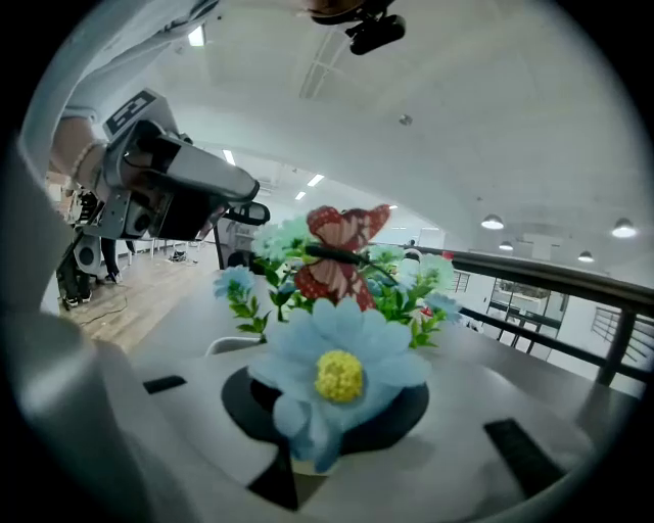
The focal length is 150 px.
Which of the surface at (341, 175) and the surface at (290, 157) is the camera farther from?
The surface at (341, 175).

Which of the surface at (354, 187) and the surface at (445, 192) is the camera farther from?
The surface at (445, 192).

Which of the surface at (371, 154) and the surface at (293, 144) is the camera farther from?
The surface at (371, 154).

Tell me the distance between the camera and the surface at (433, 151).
266 cm.

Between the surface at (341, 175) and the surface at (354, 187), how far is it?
35 cm.

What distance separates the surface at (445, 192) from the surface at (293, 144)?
395 cm.

